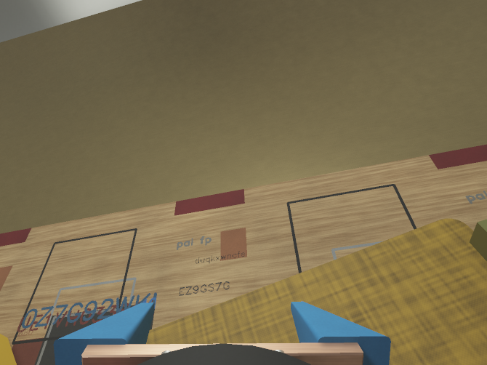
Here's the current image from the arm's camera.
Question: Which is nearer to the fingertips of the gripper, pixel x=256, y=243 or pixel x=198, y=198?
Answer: pixel x=256, y=243

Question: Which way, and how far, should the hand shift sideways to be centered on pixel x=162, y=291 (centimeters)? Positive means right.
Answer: -4.8

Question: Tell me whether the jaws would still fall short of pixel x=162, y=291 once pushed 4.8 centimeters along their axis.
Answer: Yep

